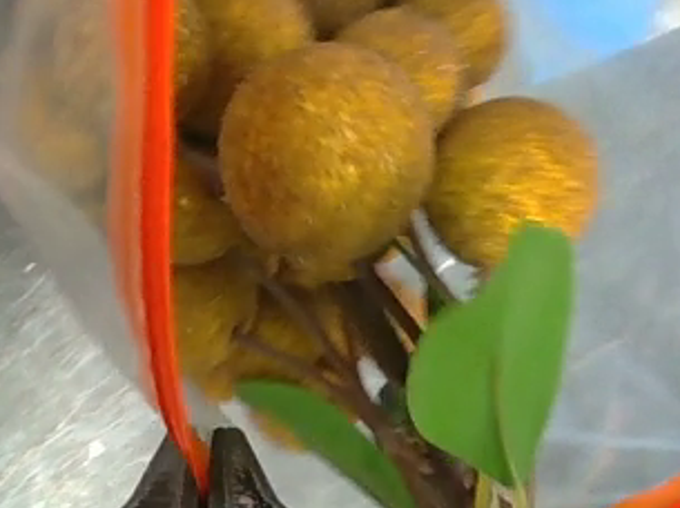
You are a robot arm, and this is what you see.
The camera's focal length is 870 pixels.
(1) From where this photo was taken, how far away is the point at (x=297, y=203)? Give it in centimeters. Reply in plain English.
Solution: Looks like 12.2 cm.
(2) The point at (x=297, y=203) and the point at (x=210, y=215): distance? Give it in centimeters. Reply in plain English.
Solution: Best guess: 2.5 cm.
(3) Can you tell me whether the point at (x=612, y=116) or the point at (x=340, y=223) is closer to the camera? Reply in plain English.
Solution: The point at (x=340, y=223), it seems.
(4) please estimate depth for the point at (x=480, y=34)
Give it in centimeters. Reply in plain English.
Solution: Close to 15.3 cm.
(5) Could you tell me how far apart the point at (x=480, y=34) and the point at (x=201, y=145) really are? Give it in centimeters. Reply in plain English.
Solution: roughly 5.0 cm
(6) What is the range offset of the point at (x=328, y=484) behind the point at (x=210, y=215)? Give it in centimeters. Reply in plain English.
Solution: That's about 23.3 cm.
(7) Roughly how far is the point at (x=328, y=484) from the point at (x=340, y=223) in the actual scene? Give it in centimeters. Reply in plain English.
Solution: ~27.2 cm
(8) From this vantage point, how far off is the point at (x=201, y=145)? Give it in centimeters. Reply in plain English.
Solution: Maybe 14.3 cm.
